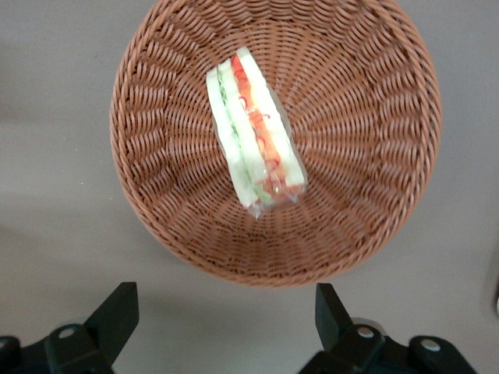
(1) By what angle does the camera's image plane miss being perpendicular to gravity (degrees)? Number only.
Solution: 14
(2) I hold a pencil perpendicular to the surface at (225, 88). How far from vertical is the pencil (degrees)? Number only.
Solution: 45
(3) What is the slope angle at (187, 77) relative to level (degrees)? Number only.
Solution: 12
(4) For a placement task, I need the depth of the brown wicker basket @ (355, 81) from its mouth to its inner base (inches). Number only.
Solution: 1.7
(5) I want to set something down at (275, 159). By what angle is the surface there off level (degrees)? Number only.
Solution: 36
